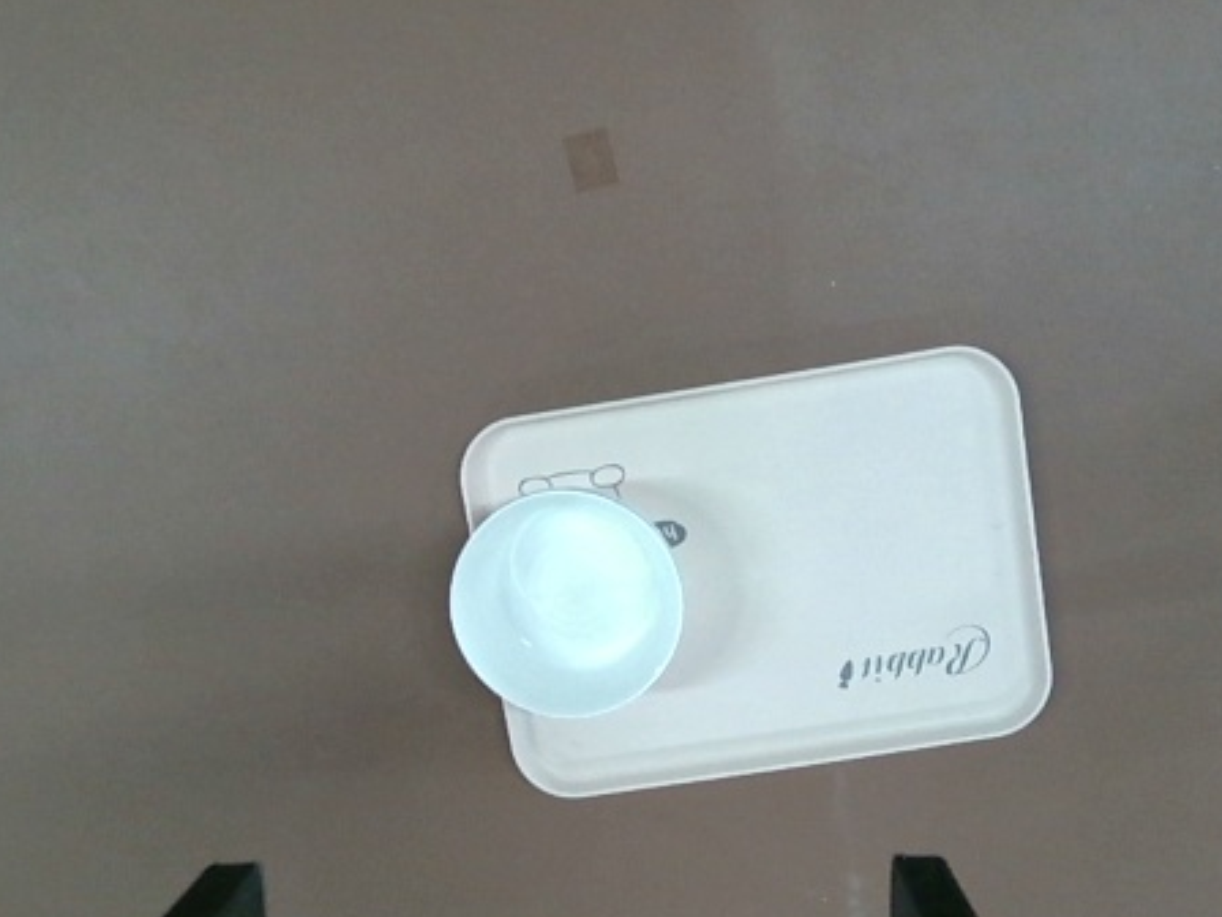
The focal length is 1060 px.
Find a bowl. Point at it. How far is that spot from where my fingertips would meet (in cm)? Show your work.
Where the fingertips would meet: pixel (583, 878), depth ≈ 16.4 cm
Bowl: pixel (563, 604), depth ≈ 57.9 cm
Ahead = object depth − fingertip depth = 57.9 − 16.4 = 41.5 cm
Right of the fingertips ≈ -3.7 cm
Down from the fingertips ≈ 0.7 cm
Distance = √(ahead² + right² + down²) = √(41.5² + (-3.7)² + 0.7²) = 41.7 cm
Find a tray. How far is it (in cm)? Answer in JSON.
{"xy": [860, 522], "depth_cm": 58.3}
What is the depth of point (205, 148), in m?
0.569
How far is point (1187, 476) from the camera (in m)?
0.576
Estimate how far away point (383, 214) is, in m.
0.571
